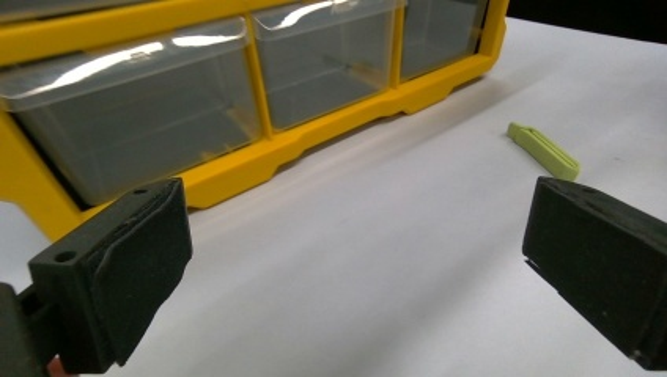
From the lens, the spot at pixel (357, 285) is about 17.2 centimeters away.
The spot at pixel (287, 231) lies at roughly 20.3 centimeters from the camera.
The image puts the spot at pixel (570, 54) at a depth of 40.1 centimeters.
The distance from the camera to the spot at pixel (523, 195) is 21.8 centimeters.
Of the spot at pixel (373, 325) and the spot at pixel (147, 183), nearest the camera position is the spot at pixel (373, 325).
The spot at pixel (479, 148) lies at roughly 26.0 centimeters from the camera.
